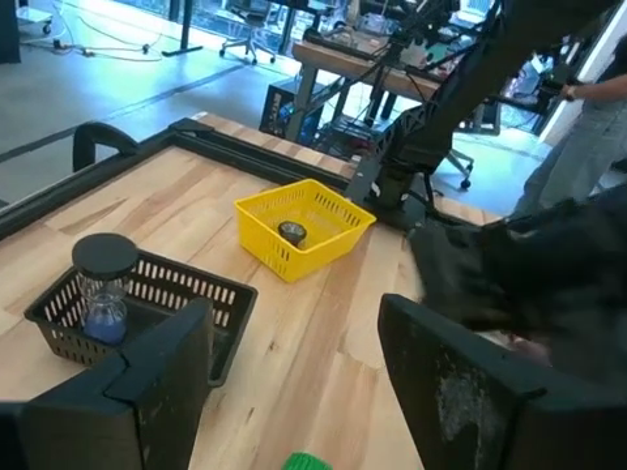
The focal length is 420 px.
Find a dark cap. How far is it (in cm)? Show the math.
Pixel: (105, 253)
Endpoints: (72, 257), (137, 257)
Span in the image = 137 − 72 = 65 px
Real span ≈ 4.4 cm
Depth = focal length × real span / span in the image = 420 × 4.4 / 65 = 28.4 cm
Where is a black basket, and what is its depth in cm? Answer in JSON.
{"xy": [165, 282], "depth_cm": 39.4}
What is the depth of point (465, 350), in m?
0.073
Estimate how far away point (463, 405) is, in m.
0.070
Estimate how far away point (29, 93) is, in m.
2.889
